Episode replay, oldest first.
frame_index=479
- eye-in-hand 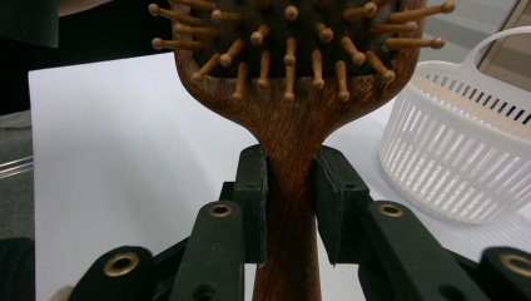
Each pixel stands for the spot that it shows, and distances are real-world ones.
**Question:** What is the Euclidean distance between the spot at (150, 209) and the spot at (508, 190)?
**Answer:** Looks like 11.1 inches.

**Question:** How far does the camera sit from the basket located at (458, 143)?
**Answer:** Roughly 7.9 inches.

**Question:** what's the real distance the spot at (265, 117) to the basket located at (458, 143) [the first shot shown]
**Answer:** I'd say 7.1 inches.

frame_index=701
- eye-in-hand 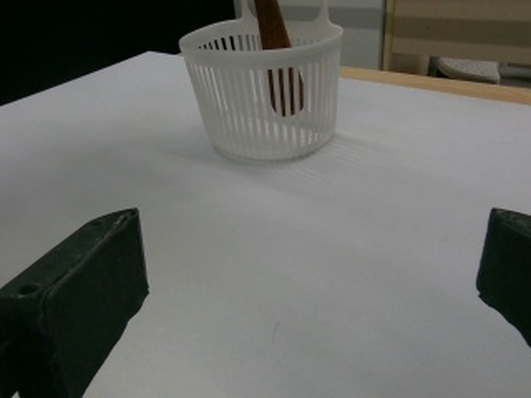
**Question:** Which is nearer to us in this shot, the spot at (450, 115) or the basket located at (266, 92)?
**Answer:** The basket located at (266, 92) is in front.

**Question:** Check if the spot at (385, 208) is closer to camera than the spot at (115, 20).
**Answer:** yes

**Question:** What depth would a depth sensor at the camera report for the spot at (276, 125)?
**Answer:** It's about 11.7 inches away.

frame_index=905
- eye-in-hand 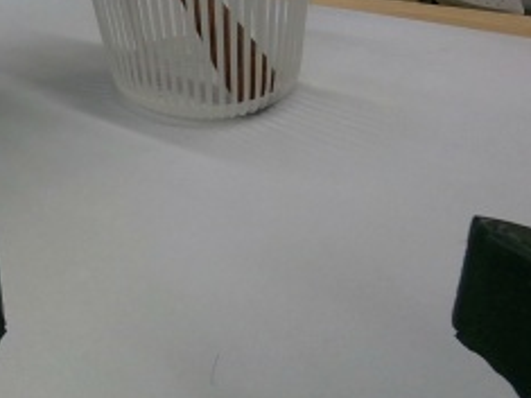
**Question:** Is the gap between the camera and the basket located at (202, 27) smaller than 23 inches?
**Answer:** yes

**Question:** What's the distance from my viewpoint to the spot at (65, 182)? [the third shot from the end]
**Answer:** The depth is 9.5 inches.

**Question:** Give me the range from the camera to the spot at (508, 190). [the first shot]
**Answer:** 8.1 inches.

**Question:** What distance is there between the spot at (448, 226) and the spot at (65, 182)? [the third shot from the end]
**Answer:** Estimated: 13.4 inches.

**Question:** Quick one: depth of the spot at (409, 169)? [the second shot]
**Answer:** The depth is 11.1 inches.

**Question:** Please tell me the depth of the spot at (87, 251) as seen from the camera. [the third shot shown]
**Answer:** Roughly 8.5 inches.

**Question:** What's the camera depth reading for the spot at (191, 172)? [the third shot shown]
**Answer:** About 10.3 inches from the camera.

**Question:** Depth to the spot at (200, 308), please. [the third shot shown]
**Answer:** Its depth is about 7.6 inches.

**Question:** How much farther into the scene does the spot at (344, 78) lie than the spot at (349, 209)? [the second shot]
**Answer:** 8.0 inches, approximately.

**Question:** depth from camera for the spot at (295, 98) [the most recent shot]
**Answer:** Roughly 12.6 inches from the viewpoint.

